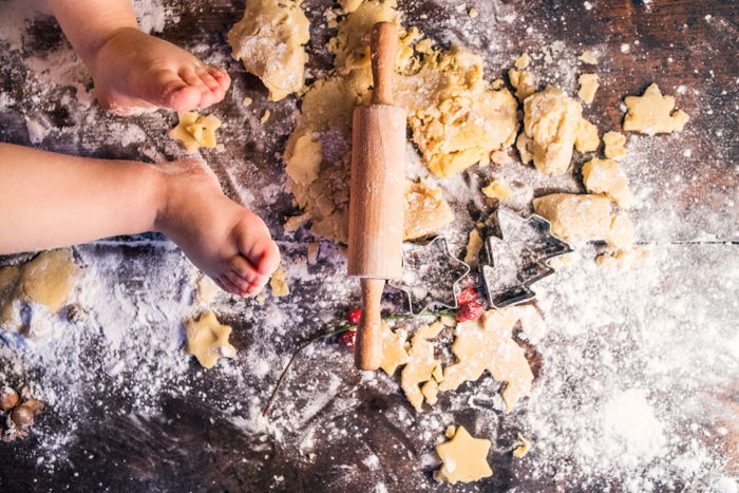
**Question:** From the viewpoint of this shot, is the metal cookie cutter near 517,257 under 80 cm away? Yes or no?
**Answer:** Yes

**Question:** From the viewpoint of this shot, is the yellow dough piece near 490,355 under 29 cm away? Yes or no?
**Answer:** No

**Question:** From the viewpoint of this shot, is the star-shaped dough cookie near 654,113 under 100 cm away? Yes or no?
**Answer:** Yes

**Question:** From the viewpoint of this shot, is the wooden rolling pin near 376,193 under 100 cm away? Yes or no?
**Answer:** Yes

**Question:** From the viewpoint of this shot, is the surface at 658,404 under 34 cm away? Yes or no?
**Answer:** No

**Question:** From the viewpoint of this shot, is the surface at 240,352 under 90 cm away? Yes or no?
**Answer:** Yes

**Question:** what is distance of the surface at 448,175 to the camera
Roughly is fine.
**Answer:** Approx. 62 cm

**Question:** Report the depth value at the surface at 321,404. Roughly is fine.
**Answer:** Approx. 64 cm

